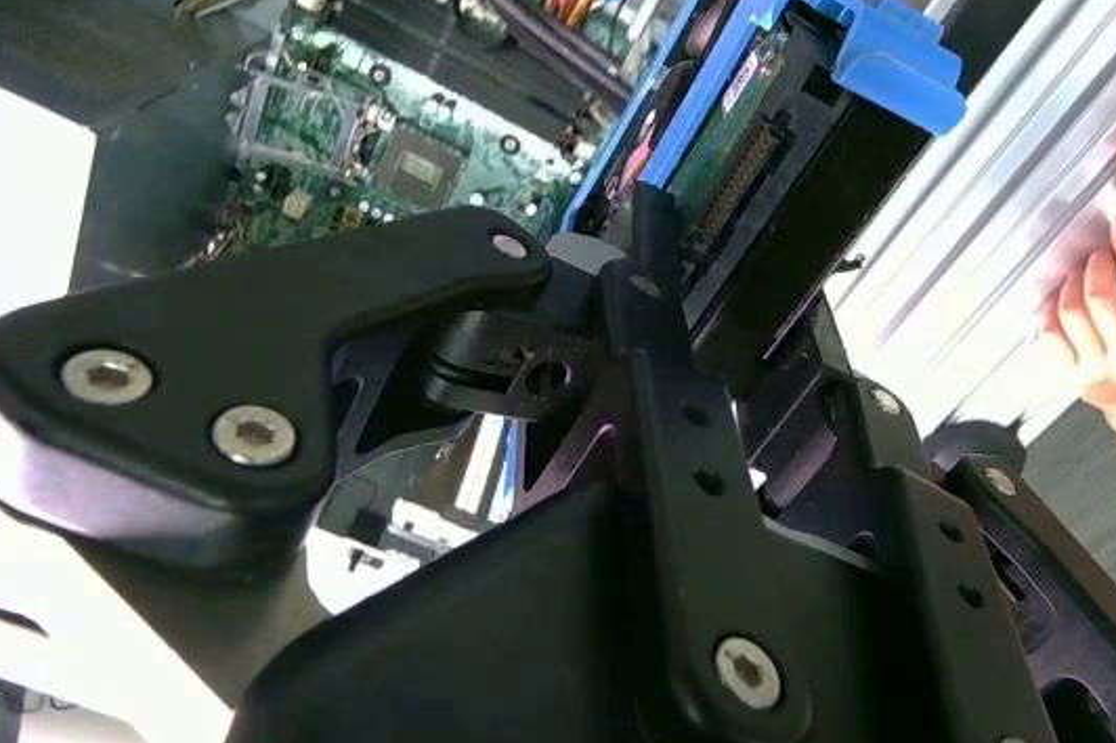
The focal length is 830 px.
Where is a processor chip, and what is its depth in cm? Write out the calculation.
Position in the image: (418, 168)
Opposite edges: (384, 149), (451, 188)
Apparent size = √((451 - 384)² + (188 - 149)²) = 78 px
Real size ≈ 4.1 cm
Distance from the camera = focal length · real size / apparent size = 830 · 4.1 / 78 = 43.6 cm
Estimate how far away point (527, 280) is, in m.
0.110
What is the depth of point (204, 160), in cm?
41.7
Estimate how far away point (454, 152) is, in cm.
44.8
